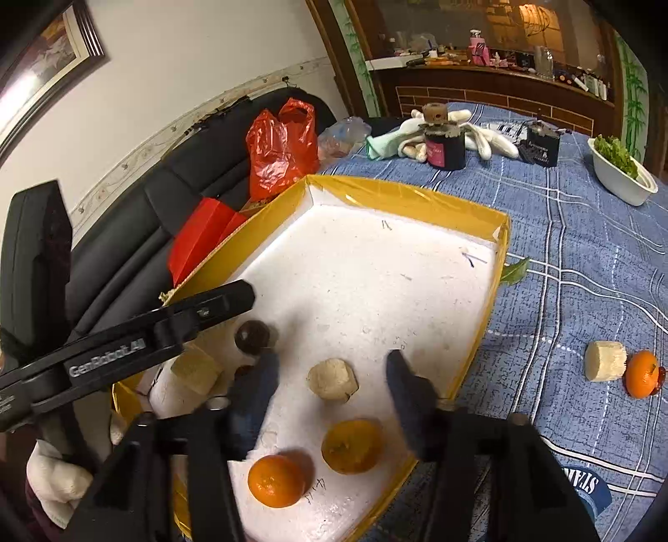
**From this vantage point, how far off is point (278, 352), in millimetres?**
193 mm

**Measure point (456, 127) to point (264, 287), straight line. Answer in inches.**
12.3 in

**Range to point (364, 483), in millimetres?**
119 mm

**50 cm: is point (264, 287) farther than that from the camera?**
no

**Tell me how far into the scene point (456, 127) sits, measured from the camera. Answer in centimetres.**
26.0 cm

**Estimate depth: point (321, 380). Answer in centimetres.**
15.5 cm

